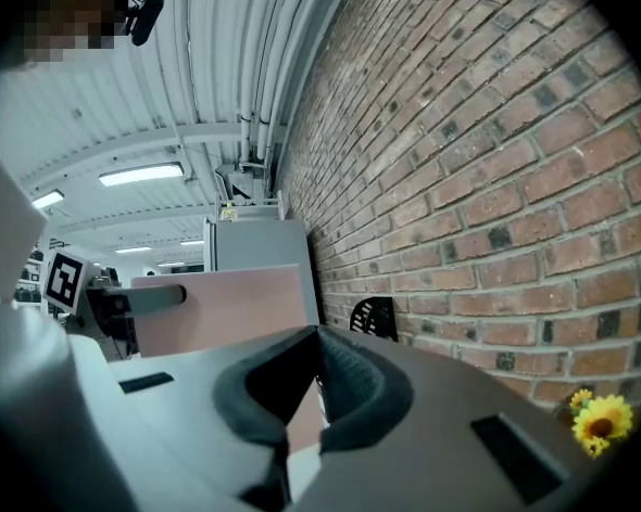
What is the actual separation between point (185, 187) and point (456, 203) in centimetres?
331.6

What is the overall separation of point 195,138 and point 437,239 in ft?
6.940

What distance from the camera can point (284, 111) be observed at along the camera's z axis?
1247mm

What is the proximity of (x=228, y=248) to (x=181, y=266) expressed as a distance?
433.3cm

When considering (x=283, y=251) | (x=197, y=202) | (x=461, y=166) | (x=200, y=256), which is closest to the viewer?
(x=461, y=166)

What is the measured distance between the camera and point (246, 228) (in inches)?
31.56

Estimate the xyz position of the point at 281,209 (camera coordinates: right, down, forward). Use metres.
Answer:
(-0.351, -0.419, 1.429)

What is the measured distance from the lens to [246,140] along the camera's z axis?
1.255 m

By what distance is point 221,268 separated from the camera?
722 mm

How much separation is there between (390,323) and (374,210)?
0.351 metres

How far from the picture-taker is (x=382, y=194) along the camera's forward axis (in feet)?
1.492

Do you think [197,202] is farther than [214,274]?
Yes

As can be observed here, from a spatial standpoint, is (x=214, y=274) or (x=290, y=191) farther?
(x=290, y=191)

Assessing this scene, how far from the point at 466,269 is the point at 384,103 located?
1.647 feet

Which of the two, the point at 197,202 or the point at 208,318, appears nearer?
the point at 208,318

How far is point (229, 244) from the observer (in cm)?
75.7

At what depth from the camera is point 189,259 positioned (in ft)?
12.120

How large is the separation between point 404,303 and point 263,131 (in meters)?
1.648

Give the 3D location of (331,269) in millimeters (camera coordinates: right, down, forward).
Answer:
(58, 69, 827)

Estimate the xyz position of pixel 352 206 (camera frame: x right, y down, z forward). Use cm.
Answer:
(12.3, -18.8, 60.2)

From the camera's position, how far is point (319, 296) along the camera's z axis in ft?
3.327

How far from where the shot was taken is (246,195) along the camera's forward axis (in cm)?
196.0

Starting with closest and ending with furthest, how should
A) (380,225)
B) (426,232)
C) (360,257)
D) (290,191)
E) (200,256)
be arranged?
(426,232)
(380,225)
(360,257)
(290,191)
(200,256)
